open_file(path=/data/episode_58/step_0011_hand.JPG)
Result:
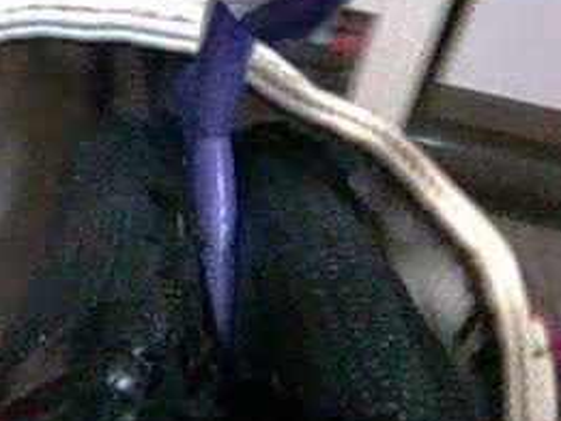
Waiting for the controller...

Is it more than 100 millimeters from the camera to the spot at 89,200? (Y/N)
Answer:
N
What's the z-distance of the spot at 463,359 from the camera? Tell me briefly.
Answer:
Somewhere near 94 millimeters.
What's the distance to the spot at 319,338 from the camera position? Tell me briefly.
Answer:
I'd say 63 millimeters.
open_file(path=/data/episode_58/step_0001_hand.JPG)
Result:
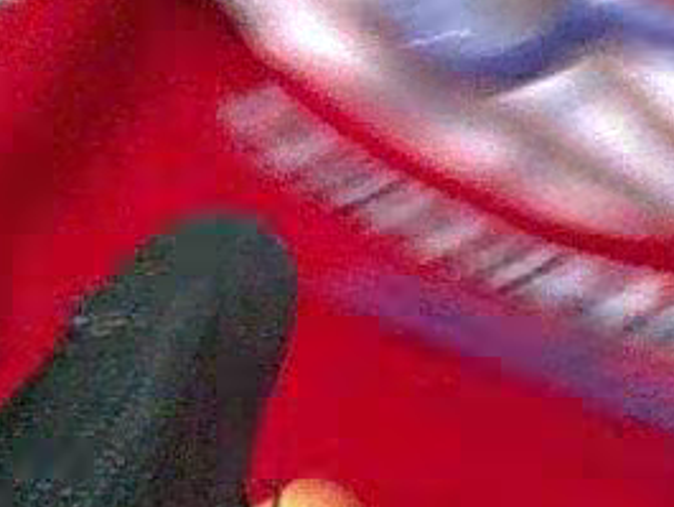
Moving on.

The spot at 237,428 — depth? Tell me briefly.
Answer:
86 millimeters, roughly.
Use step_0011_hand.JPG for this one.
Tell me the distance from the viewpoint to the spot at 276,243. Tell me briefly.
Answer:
Maybe 69 millimeters.
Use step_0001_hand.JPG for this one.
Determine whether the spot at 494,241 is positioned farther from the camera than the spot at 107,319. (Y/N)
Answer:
Y
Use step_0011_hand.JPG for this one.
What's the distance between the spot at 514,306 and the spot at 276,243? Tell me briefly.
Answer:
33 millimeters or so.
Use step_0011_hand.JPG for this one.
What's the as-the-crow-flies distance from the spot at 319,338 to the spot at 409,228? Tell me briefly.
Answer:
That's roughly 35 millimeters.
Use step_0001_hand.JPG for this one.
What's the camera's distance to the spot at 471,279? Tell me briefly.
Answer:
I'd estimate 211 millimeters.
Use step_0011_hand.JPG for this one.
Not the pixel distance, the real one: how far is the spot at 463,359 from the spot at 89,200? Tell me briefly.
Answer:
43 millimeters
